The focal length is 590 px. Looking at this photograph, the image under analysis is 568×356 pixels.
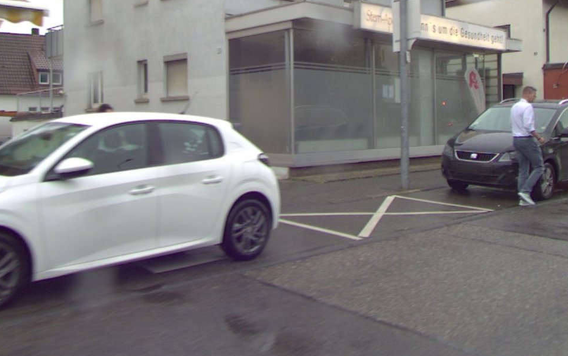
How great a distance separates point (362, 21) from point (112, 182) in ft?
29.7

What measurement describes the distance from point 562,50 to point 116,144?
25348 millimetres

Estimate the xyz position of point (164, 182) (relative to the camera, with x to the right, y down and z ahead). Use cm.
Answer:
(-107, 4, 524)

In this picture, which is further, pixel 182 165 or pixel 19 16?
pixel 19 16

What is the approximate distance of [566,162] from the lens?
1095 centimetres

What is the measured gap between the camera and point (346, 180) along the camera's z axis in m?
11.7

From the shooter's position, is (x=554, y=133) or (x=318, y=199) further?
(x=554, y=133)

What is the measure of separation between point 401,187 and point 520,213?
246cm

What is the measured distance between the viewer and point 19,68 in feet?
136

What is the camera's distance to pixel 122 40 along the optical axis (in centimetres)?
1692

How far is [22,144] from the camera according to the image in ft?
18.1

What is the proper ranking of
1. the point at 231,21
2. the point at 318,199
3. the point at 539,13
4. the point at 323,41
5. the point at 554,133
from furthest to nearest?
the point at 539,13, the point at 323,41, the point at 231,21, the point at 554,133, the point at 318,199

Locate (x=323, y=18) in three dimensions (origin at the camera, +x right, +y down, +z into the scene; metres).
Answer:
(0.85, -3.32, 12.53)

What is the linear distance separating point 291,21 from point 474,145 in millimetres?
4329

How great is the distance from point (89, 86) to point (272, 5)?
29.2 feet

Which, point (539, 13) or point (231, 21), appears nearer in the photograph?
point (231, 21)

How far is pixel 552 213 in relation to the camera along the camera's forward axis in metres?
9.01

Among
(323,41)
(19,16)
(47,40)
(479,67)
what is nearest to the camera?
(19,16)

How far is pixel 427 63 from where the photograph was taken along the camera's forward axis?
1595 cm

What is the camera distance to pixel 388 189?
1089 centimetres

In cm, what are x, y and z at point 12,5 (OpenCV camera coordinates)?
(-300, -181, 610)

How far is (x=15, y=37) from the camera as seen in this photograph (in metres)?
43.1

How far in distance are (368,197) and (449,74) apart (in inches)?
406
